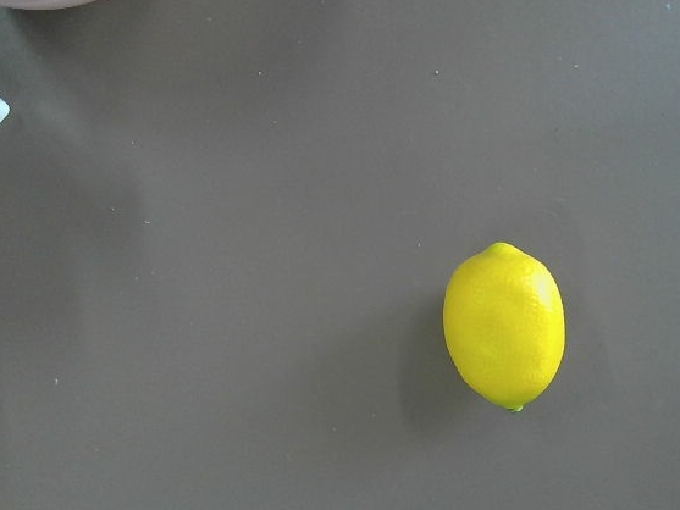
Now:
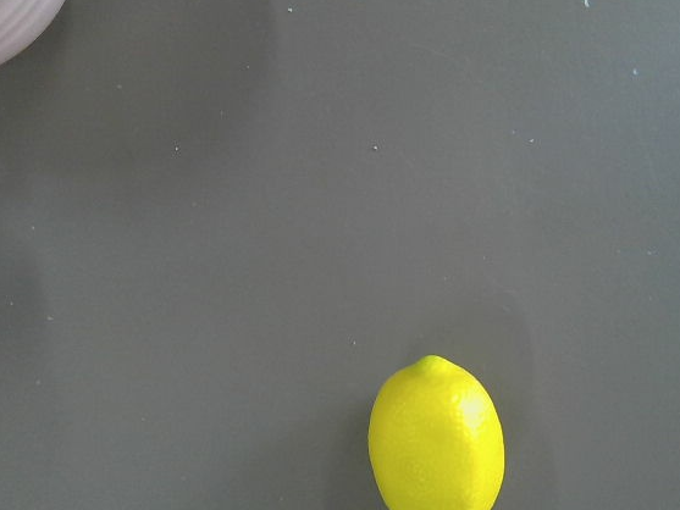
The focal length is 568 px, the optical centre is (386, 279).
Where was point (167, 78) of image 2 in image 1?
[252, 12]
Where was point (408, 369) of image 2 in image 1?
[479, 254]
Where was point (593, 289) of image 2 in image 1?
[635, 196]
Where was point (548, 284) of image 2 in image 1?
[595, 192]
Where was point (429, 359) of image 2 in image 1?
[498, 245]
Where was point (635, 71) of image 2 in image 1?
[667, 5]
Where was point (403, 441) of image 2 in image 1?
[479, 307]
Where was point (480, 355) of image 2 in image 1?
[535, 255]
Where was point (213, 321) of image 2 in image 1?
[295, 225]
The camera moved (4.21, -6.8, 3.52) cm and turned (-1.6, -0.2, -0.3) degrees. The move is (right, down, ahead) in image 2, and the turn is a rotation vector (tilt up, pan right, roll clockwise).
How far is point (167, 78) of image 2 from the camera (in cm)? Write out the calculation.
Match in image 1: (252, 12)
Lens distortion: small
Corrected for the turn = (252, 12) rotated by (1.6, 0.2, 0.3) degrees = (254, -8)
Disparity in x = 254 − 167 = 87 px
Pixels from centre = 254 − 386 = -132 px
Depth = (focal length × move right − pixels from centre × move ahead) / disparity = (568 × 4.21 − (-132) × 3.52) / 87 = (2391.28 − (-464.64)) / 87 = 2855.92 / 87 = 32.8 cm
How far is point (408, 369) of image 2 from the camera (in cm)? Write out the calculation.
Match in image 1: (479, 254)
Lens distortion: small
Corrected for the turn = (479, 254) rotated by (1.6, 0.2, 0.3) degrees = (481, 239)
Disparity in y = 239 − 369 = -130 px
Pixels from centre = 239 − 279 = -40 px
Depth = (focal length × move down − pixels from centre × move ahead) / disparity = (568 × (-6.8) − (-40) × 3.52) / (-130) = (-3862.4 − (-140.8)) / (-130) = -3721.6 / (-130) = 28.6 cm
